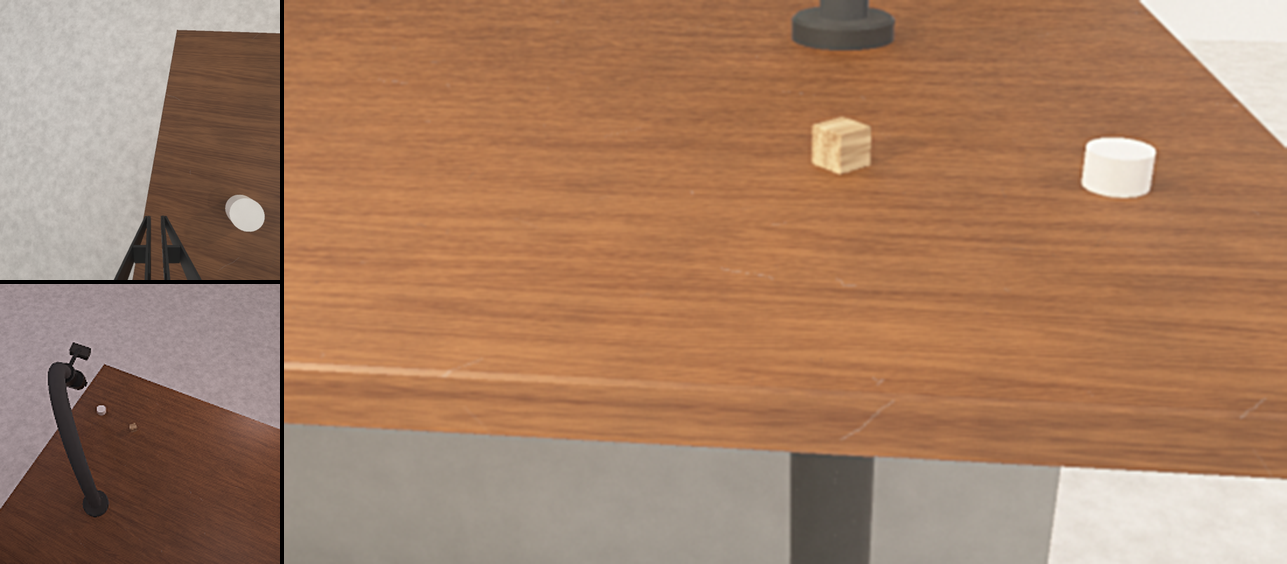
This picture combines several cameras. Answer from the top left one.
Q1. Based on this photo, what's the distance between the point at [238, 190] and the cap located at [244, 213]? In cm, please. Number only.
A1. 3.2

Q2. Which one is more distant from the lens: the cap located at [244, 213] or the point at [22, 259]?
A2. point at [22, 259]

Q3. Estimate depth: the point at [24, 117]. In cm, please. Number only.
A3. 147.3

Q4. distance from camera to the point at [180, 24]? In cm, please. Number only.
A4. 125.3

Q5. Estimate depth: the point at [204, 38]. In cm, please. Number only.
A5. 25.8

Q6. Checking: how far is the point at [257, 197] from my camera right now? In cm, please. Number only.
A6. 22.2

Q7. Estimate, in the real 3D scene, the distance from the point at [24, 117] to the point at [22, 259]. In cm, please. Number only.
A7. 106.4

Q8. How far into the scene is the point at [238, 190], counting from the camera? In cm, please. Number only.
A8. 22.7

